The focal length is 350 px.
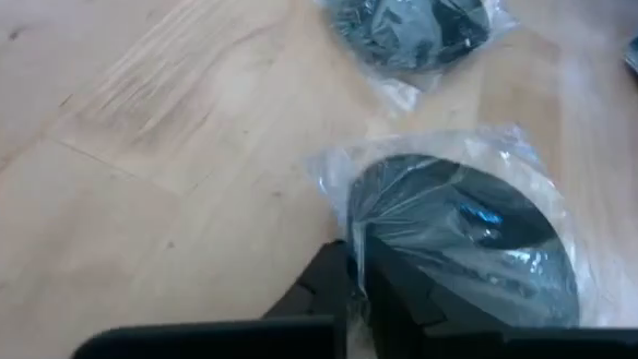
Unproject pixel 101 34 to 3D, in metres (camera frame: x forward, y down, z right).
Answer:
(0.105, -0.043, -0.064)

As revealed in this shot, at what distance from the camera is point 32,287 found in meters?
0.075

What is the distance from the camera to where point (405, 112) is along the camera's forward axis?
127 mm

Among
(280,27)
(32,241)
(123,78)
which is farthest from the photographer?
(280,27)

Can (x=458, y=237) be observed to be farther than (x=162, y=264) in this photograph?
Yes

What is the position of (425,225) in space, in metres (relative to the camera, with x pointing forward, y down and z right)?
(0.109, 0.014, 0.033)

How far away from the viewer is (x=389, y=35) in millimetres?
138

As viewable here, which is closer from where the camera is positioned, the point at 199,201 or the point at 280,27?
the point at 199,201

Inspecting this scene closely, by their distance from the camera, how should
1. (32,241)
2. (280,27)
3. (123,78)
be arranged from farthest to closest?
(280,27)
(123,78)
(32,241)

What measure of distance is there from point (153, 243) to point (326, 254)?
43mm

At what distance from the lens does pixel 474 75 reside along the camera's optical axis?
14.6 cm

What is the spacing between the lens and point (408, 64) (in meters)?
0.136

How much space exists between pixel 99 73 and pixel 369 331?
102mm

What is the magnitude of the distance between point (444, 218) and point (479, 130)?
0.143ft

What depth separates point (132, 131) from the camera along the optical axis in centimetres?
9.6

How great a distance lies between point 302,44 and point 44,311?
105mm

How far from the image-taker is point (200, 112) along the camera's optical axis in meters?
0.104

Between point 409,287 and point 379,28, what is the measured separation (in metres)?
0.104

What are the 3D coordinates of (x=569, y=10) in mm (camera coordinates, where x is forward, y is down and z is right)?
(188, -91, 134)

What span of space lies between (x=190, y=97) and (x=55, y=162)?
38mm

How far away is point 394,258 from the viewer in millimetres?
90

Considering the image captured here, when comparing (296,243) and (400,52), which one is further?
(400,52)

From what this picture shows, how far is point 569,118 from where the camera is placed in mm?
152
